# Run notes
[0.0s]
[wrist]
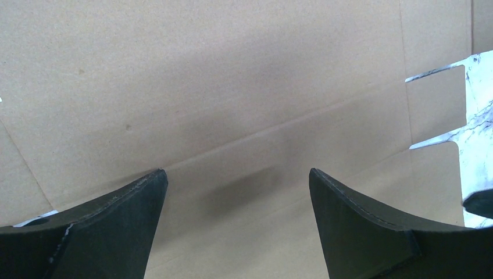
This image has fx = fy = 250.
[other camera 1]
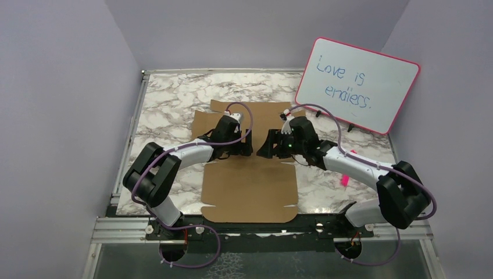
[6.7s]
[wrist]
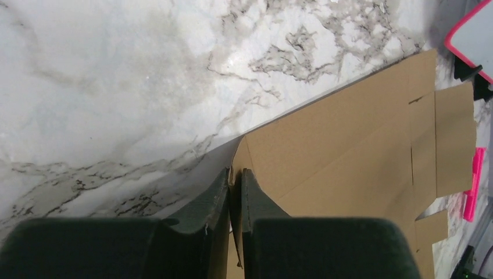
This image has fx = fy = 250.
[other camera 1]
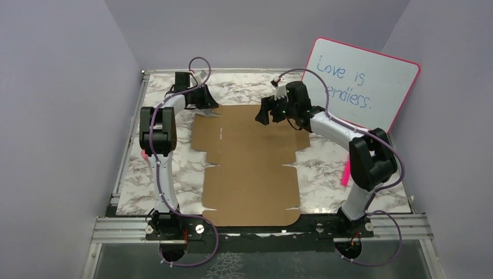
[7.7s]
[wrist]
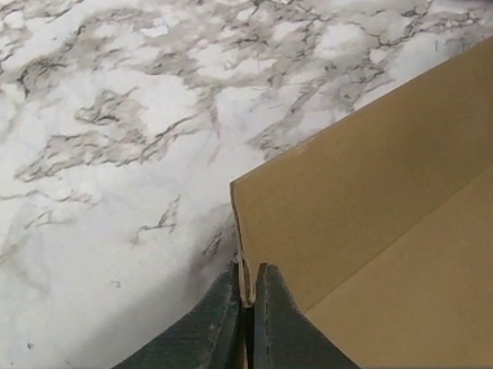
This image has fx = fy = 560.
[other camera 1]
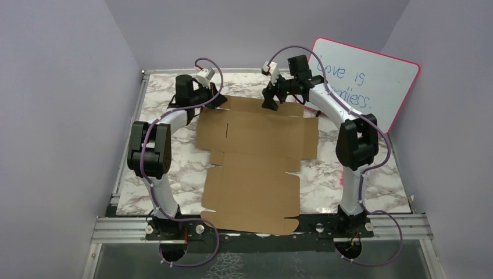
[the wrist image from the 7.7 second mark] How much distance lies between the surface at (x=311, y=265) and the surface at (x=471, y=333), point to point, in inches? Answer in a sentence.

The actual distance between the surface at (x=311, y=265) and the surface at (x=471, y=333) is close to 4 inches.

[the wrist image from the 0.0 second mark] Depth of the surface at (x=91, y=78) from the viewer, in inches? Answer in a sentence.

The estimated depth of the surface at (x=91, y=78) from the camera is 5 inches.

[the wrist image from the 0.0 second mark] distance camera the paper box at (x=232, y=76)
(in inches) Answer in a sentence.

The paper box at (x=232, y=76) has a depth from the camera of 6 inches.

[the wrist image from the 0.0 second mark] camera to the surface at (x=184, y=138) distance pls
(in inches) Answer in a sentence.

The camera sees the surface at (x=184, y=138) at a depth of 6 inches.

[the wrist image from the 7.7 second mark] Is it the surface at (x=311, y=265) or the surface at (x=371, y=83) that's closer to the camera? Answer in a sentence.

In the depth comparison of the surface at (x=311, y=265) and the surface at (x=371, y=83), the closer one is the surface at (x=311, y=265).

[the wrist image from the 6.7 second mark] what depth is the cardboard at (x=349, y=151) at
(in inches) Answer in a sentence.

Seen from the camera, the cardboard at (x=349, y=151) lies at a depth of 10 inches.

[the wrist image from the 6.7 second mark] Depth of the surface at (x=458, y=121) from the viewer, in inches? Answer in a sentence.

The photo places the surface at (x=458, y=121) at a depth of 15 inches.

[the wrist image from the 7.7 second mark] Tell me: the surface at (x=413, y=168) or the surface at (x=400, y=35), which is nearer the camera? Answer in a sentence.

Of the surface at (x=413, y=168) and the surface at (x=400, y=35), the camera is closer to the surface at (x=413, y=168).

